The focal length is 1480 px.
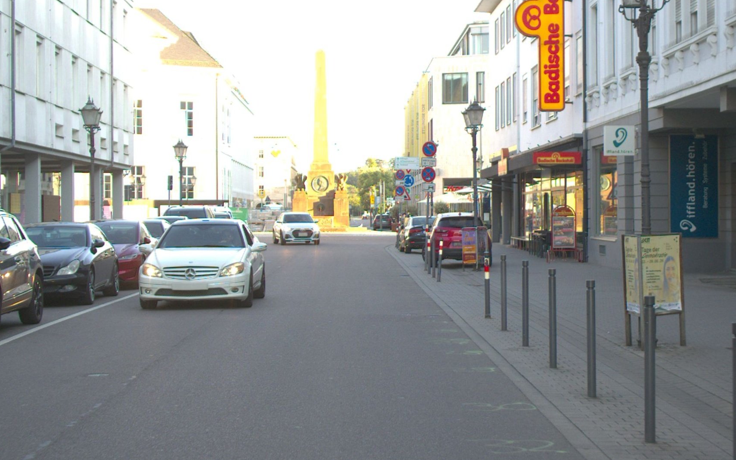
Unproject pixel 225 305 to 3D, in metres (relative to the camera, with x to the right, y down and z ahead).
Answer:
(-2.21, 1.17, 23.04)

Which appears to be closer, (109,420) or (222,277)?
(109,420)

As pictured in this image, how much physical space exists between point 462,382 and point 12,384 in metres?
3.92

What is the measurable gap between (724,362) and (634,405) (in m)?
3.48

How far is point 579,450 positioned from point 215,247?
1490cm

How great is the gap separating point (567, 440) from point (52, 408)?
3.96 m

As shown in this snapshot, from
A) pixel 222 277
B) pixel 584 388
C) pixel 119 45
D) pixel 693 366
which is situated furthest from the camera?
pixel 119 45

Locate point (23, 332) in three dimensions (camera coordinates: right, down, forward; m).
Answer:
(-4.28, 1.27, 18.45)

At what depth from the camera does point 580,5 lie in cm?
4650

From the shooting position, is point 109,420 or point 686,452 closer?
point 686,452

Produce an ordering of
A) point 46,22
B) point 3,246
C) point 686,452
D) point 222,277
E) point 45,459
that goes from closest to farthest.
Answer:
1. point 45,459
2. point 686,452
3. point 3,246
4. point 222,277
5. point 46,22

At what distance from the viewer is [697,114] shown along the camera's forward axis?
3210cm

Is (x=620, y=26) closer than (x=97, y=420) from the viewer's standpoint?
No

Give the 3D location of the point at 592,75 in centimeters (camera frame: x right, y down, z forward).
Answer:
(674, -459, 4423)

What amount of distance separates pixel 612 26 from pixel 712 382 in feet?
92.0

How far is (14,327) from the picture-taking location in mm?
19108

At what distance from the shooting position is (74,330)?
61.7ft

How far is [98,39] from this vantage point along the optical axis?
58.3 metres

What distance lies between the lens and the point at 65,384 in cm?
1279

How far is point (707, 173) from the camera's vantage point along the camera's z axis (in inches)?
1364

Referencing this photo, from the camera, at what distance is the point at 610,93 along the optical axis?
40.6 m

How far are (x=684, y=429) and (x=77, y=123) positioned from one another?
45649 mm

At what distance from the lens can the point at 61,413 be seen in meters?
11.0
